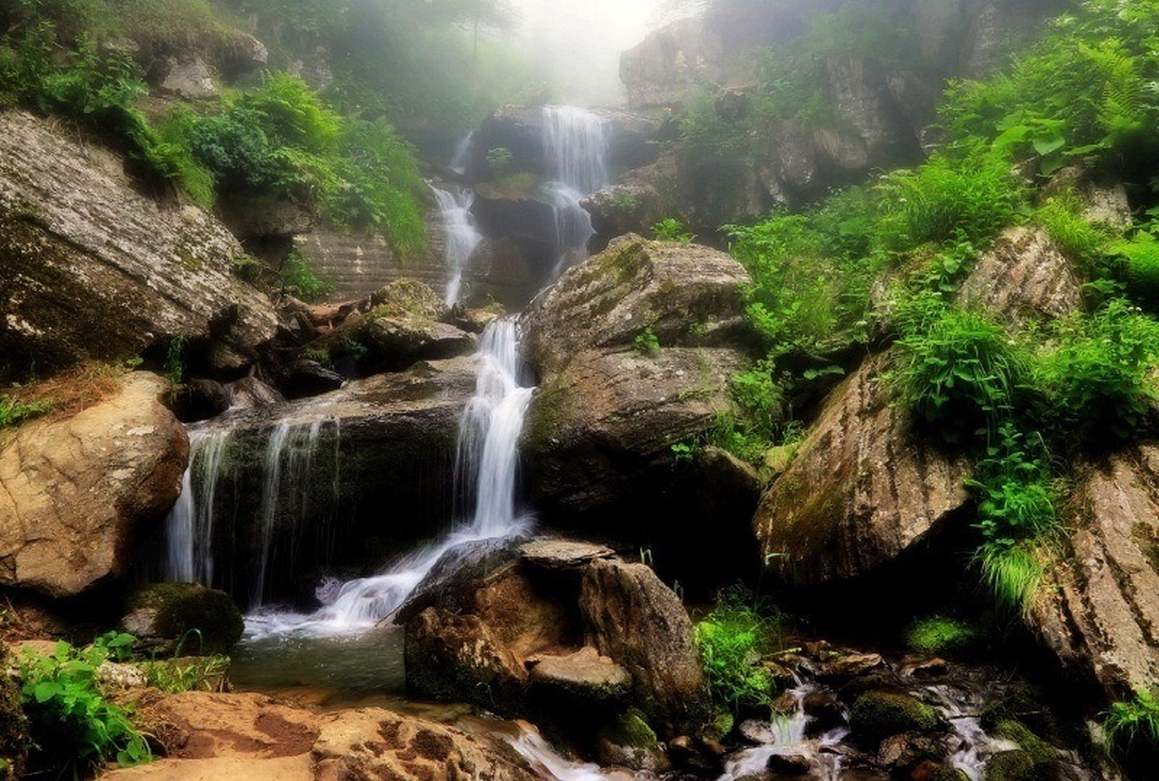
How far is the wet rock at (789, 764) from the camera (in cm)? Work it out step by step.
Endpoints: (766, 764), (811, 764)
Actual span ~ 29.8 cm
Span in pixels = 811 - 766 = 45 px
Focal length ~ 640 px
Depth = focal length * actual span / span in pixels = 640 * 29.8 / 45 = 423.8 cm
